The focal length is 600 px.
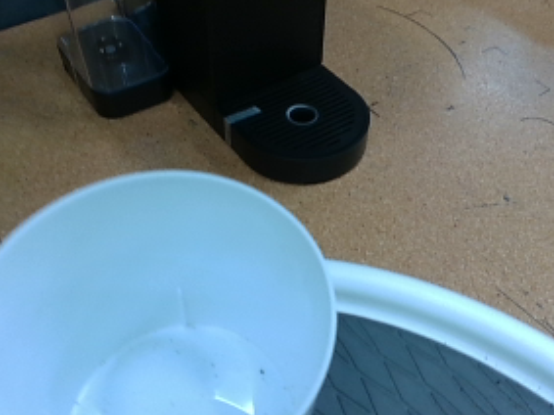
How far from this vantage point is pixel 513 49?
0.641 meters

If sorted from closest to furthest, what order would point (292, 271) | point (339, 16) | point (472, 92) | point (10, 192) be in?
1. point (292, 271)
2. point (10, 192)
3. point (472, 92)
4. point (339, 16)

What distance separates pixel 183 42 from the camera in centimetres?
51.7

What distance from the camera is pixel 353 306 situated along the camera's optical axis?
0.209 m

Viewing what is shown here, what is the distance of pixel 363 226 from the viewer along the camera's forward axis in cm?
47.0

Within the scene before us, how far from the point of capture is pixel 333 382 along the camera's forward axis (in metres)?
0.194

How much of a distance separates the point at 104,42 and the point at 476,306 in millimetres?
419

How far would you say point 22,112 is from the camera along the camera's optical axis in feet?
1.841

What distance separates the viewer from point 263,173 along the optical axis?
1.649 feet

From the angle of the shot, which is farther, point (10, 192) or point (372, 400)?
point (10, 192)

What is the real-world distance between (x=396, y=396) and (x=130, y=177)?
0.365ft

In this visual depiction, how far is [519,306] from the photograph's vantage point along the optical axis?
16.64 inches

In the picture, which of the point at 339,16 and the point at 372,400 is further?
the point at 339,16

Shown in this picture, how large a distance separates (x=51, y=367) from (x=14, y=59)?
54.5cm

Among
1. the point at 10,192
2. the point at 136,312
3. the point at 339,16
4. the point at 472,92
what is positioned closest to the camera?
the point at 136,312

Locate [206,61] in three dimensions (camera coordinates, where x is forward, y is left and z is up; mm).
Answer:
(496, 58, 121)

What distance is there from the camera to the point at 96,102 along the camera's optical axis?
1.794ft

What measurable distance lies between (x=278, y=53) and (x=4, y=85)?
275mm

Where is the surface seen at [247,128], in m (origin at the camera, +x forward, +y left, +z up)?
(0.505, 0.025, 0.067)

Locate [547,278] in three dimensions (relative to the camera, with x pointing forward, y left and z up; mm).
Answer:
(439, -196, -52)

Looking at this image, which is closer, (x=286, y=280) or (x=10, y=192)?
(x=286, y=280)

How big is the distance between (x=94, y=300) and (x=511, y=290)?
349 millimetres

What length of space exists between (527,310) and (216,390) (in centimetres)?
31.1
